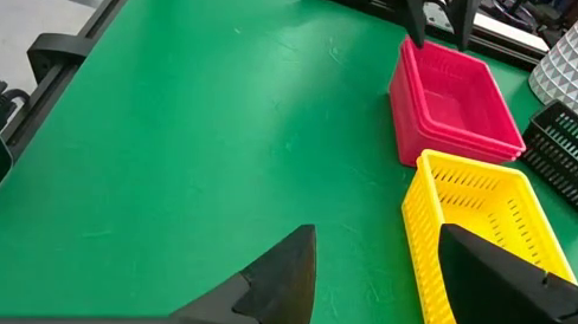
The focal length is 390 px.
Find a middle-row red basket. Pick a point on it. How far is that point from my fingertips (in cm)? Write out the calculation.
Where the fingertips would meet: at (378, 239), depth: about 10.9 cm
Middle-row red basket: at (476, 120), depth: about 43.2 cm
Forward = object depth - fingertip depth = 43.2 - 10.9 = 32.3 cm
Right of the fingertips: about 14.1 cm
Down from the fingertips: about -7.9 cm
Straight-line distance = sqrt(forward^2 + right^2 + down^2) = sqrt(32.3^2 + 14.1^2 + (-7.9)^2) = 36.1 cm
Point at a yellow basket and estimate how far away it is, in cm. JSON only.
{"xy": [469, 193], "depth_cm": 35.1}
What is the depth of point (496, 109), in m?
0.403
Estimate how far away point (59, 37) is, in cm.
33.0
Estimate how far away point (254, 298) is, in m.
0.064
